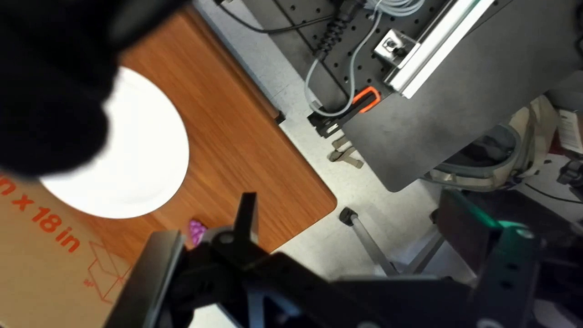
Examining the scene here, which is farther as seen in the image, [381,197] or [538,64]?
[381,197]

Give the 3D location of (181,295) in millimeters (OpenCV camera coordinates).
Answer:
(-33, 39, 100)

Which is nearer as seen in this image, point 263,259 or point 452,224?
point 263,259

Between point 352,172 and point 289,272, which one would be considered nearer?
point 289,272

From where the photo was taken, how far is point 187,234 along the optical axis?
552 millimetres

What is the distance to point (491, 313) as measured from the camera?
0.231 ft

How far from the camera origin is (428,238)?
1.471m

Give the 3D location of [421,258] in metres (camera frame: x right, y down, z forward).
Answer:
(0.521, 0.373, 1.341)

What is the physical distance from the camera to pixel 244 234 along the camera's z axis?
0.379 feet

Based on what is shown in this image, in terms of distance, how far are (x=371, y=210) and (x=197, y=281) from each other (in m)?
1.380

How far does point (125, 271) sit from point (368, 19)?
22.05 inches

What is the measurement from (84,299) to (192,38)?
16.05 inches

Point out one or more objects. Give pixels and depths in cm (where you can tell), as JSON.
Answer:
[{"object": "dish", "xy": [150, 150], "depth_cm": 47.7}, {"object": "grape toy", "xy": [196, 231]}]

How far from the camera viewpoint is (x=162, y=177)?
46.1cm

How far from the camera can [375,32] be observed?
482mm

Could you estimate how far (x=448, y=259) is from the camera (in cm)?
143.1

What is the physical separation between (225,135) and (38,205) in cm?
29.6

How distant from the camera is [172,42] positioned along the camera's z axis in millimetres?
451
